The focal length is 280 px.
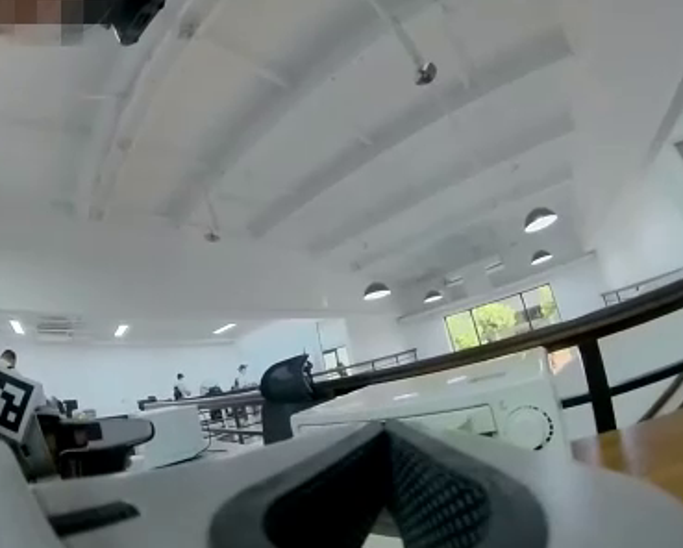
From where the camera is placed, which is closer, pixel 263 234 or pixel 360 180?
pixel 360 180

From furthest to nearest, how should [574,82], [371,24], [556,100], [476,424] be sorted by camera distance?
[556,100] > [574,82] > [371,24] > [476,424]

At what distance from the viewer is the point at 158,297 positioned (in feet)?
13.124

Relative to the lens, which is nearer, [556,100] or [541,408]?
[541,408]

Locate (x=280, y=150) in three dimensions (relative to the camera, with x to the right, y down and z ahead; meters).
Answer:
(-0.767, -1.496, 3.291)

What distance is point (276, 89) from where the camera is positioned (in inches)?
99.67

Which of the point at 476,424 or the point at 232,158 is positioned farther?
the point at 232,158

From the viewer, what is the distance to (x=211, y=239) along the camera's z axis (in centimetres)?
360.3

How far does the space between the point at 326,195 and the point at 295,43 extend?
2195 mm

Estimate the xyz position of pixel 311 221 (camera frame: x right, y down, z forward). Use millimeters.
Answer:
(-498, -873, 4632)

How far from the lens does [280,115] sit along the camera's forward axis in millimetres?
2754

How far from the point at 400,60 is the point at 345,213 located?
2533mm

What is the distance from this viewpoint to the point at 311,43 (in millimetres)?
2142

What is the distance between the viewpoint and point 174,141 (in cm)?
281.3

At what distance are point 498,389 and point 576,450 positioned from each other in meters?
0.455

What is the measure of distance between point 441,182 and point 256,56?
3.049 meters

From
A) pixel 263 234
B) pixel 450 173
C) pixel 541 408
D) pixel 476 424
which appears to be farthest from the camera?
pixel 263 234

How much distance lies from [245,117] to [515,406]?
3.333 m

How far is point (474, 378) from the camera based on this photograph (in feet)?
1.123

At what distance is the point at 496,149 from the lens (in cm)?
345.4

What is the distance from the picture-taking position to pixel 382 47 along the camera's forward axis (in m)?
2.229

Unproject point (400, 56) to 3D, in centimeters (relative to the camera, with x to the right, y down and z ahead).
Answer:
(51.5, -215.6, 233.0)

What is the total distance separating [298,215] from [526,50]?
3787mm
